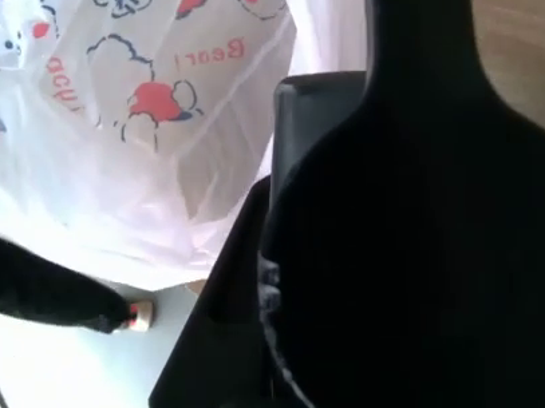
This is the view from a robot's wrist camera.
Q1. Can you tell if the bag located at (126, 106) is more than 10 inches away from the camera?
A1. Yes.

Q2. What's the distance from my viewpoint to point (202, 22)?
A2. 15.6 inches.

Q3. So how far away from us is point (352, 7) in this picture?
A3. 10.3 inches.

